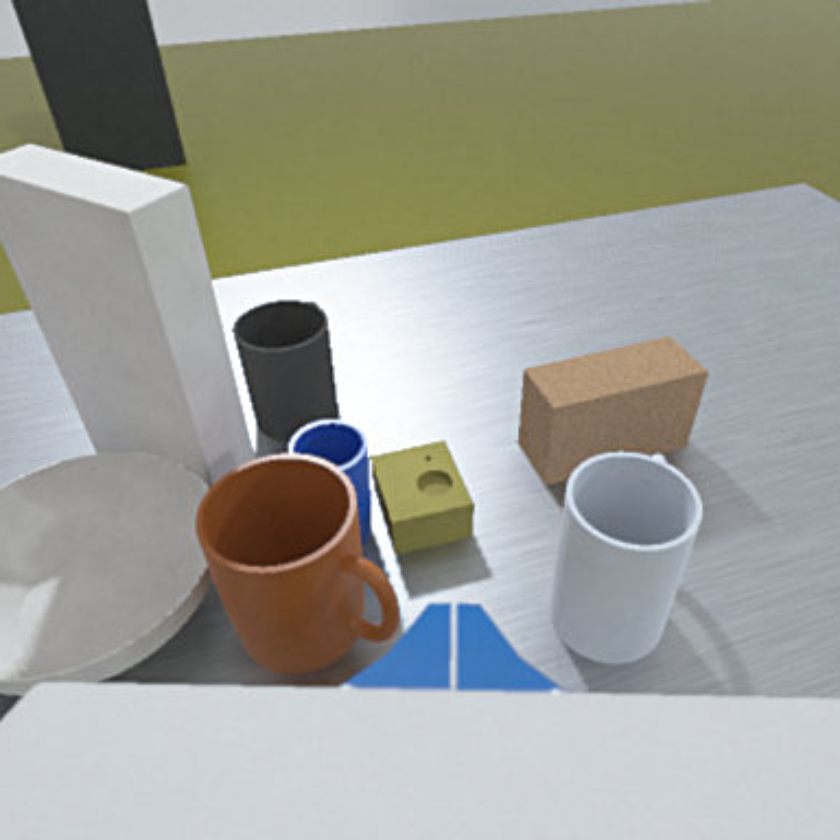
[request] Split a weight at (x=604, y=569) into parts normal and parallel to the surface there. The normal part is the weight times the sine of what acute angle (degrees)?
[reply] 0 deg.
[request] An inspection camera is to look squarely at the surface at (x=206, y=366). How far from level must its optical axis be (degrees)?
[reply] 0 deg.
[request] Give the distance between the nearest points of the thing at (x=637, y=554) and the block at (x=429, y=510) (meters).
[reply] 0.067 m.
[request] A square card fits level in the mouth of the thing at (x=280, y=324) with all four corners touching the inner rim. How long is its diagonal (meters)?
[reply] 0.066 m.
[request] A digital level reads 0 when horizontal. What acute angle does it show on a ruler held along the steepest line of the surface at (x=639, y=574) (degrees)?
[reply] 90 deg.
